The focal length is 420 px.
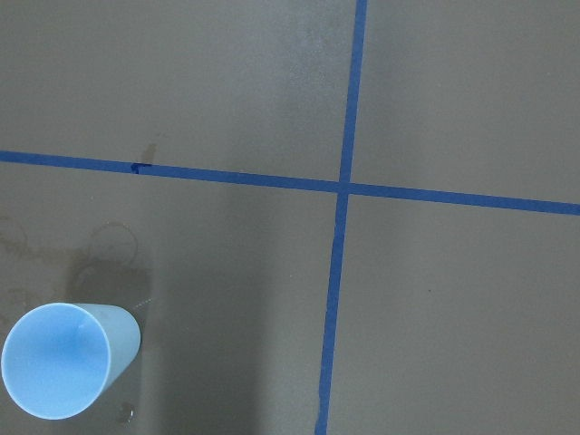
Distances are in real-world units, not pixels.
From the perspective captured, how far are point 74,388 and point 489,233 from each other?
366 millimetres

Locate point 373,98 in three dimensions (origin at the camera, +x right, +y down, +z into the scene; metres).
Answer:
(0.076, -0.107, 0.381)

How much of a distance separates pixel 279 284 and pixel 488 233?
0.190 meters

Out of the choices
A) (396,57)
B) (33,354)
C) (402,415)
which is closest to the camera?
(33,354)

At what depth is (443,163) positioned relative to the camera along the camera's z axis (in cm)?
37.5

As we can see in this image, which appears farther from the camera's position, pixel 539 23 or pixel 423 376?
pixel 539 23

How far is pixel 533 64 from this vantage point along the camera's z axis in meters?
0.381

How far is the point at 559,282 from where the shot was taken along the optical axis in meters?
0.365

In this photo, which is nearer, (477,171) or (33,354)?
(33,354)

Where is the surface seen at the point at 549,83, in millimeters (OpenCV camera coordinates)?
(237, -120, 380)

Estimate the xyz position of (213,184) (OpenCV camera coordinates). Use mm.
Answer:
(-69, -28, 376)

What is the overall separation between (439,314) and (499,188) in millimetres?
125

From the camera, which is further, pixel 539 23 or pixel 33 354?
pixel 539 23

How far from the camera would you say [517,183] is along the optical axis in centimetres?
37.3

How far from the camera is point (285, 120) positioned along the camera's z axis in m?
0.380

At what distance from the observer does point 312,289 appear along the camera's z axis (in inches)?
14.46

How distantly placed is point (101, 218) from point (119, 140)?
0.073 metres

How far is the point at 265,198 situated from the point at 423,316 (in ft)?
0.568

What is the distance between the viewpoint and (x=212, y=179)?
1.235 feet

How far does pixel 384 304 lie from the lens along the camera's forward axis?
0.365m

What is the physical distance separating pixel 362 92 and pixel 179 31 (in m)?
0.179

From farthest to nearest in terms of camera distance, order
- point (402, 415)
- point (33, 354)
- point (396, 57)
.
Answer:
point (396, 57), point (402, 415), point (33, 354)

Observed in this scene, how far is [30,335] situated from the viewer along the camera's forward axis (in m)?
0.305
